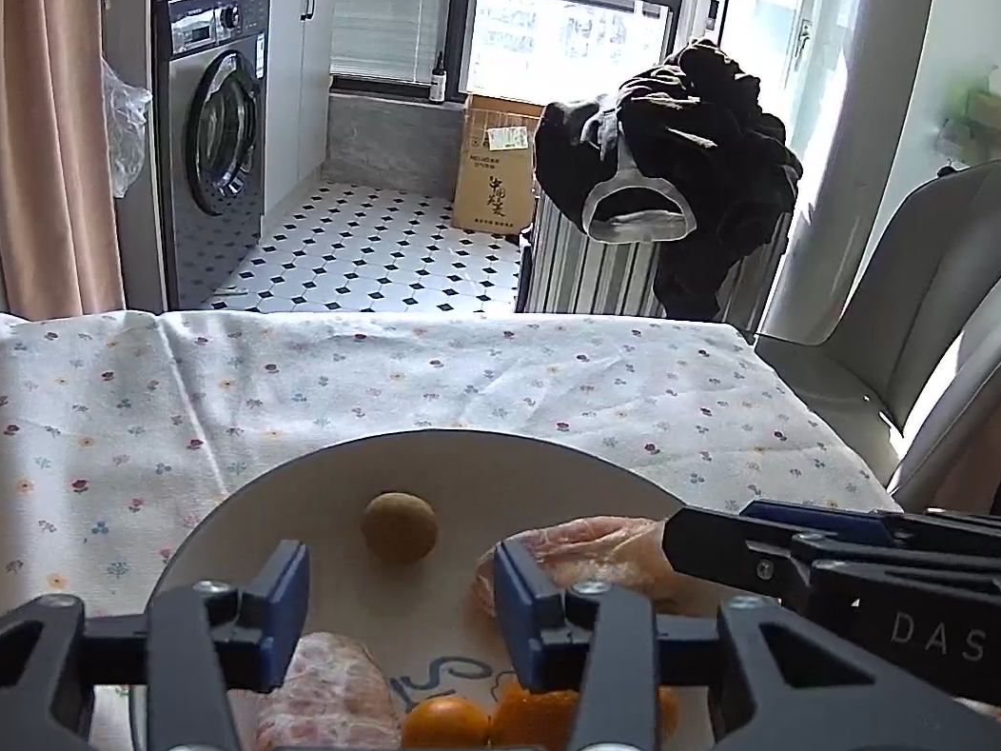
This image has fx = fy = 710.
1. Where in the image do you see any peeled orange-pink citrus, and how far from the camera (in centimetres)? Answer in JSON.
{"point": [594, 549], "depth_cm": 23.2}
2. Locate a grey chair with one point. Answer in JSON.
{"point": [984, 297]}
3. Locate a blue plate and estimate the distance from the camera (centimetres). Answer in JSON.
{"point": null, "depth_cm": null}
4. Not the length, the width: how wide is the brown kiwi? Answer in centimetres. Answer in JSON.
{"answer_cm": 2.6}
